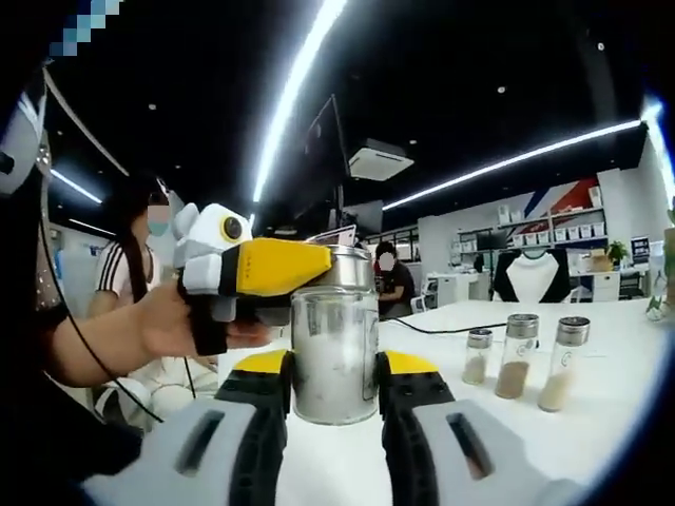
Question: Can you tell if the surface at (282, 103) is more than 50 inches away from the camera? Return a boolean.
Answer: True

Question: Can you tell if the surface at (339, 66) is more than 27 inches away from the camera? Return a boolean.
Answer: True

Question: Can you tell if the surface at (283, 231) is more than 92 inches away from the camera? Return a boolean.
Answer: True

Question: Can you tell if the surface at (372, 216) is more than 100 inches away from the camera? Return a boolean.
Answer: False

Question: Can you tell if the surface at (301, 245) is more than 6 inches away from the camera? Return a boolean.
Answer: False

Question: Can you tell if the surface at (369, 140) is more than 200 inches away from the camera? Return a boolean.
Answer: False

